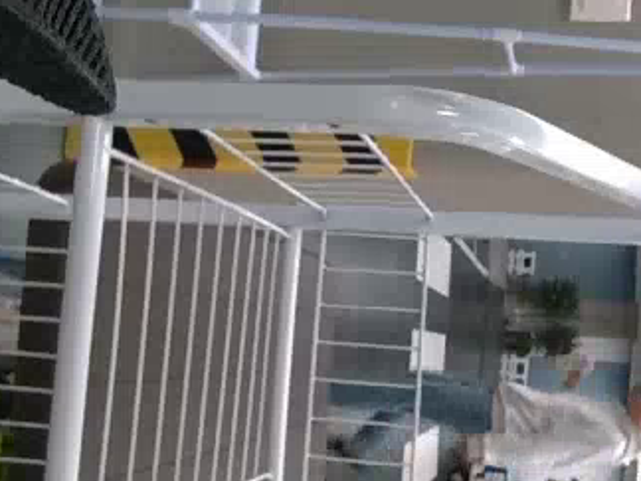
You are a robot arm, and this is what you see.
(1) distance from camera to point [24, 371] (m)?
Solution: 0.64 m.
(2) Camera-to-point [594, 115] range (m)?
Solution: 1.51 m.
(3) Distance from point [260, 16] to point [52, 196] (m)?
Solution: 0.83 m.
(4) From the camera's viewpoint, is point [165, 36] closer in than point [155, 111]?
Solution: No.
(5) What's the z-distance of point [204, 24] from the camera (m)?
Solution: 1.43 m.
